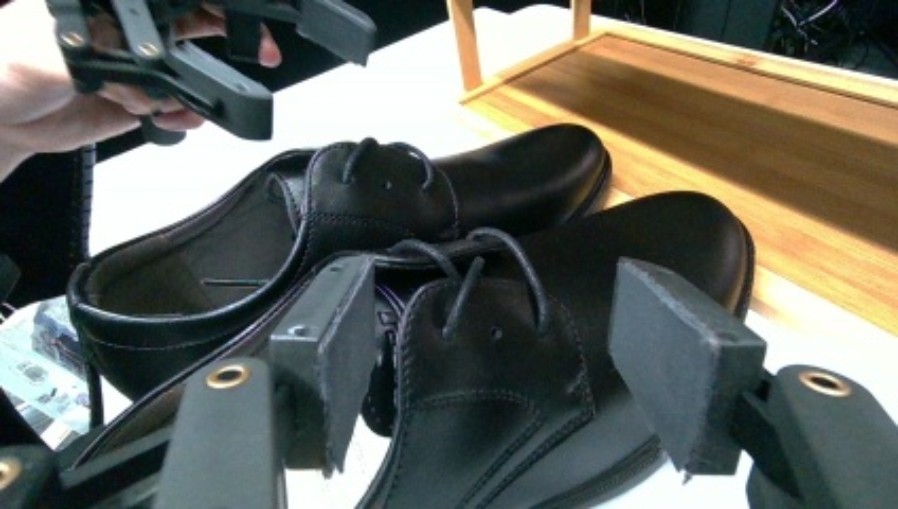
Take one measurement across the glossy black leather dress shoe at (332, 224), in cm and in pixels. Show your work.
Real size ≈ 26.3 cm
Opposite edges: (78, 329), (576, 125)
Size in the image = √((576 - 78)² + (329 - 125)²) = 538 px
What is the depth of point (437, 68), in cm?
49.7
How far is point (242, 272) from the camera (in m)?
0.189
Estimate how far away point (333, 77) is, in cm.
53.6
